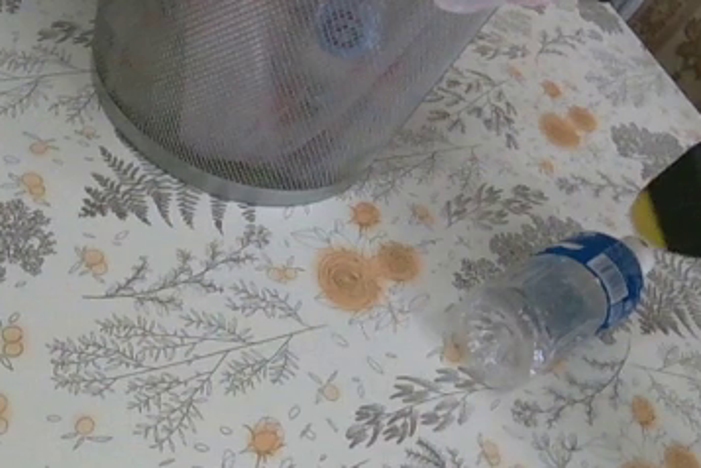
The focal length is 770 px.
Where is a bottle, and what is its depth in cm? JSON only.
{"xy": [527, 317], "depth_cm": 46.2}
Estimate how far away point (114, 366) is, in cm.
38.5
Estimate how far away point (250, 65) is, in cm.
39.2
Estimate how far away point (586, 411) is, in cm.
47.8
